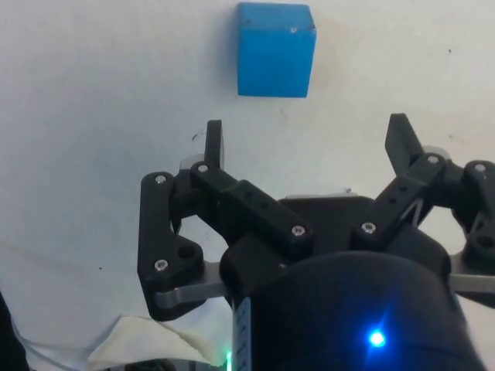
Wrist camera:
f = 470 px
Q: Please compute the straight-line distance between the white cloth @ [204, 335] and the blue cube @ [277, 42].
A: 40.6 centimeters
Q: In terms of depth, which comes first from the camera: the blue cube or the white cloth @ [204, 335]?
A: the blue cube
